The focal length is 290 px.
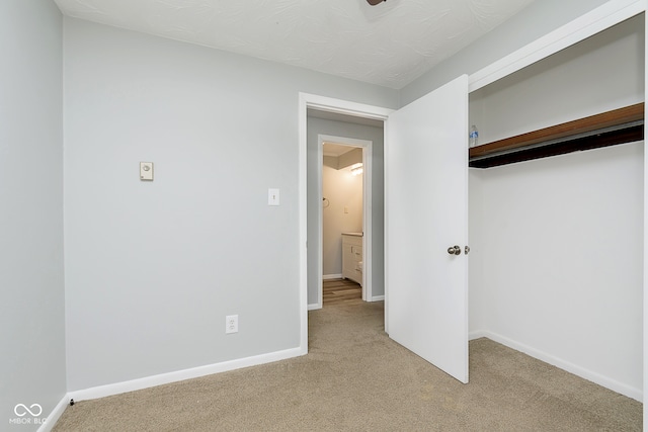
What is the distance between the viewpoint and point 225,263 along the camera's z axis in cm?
209

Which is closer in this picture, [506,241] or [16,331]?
[16,331]

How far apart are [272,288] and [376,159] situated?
2.46 meters

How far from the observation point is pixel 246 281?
216 cm

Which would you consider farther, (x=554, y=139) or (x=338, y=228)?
(x=338, y=228)

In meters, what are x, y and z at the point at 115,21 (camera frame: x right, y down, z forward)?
(-1.28, -1.20, 1.79)

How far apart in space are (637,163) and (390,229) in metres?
1.63

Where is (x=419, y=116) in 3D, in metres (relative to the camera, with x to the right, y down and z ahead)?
(0.76, -0.79, 2.31)

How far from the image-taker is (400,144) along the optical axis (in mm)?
2553

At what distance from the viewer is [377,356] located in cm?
230

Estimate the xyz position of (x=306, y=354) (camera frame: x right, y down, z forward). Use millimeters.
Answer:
(-143, 1122, 2344)

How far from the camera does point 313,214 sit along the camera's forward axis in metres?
3.65

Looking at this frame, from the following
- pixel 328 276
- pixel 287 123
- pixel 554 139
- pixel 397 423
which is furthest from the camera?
pixel 328 276

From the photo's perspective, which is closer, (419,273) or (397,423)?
(397,423)

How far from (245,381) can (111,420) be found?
28.7 inches

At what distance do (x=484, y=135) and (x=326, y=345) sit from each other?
2.38 metres

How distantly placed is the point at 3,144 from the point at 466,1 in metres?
2.36

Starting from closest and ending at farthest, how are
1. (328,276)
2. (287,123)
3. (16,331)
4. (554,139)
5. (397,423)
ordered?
(16,331), (397,423), (554,139), (287,123), (328,276)

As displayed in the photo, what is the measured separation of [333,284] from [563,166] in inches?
138

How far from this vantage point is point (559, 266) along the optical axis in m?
2.12

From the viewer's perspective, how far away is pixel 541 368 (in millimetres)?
2086

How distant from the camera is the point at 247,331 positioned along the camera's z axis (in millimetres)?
2166

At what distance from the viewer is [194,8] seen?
168 centimetres
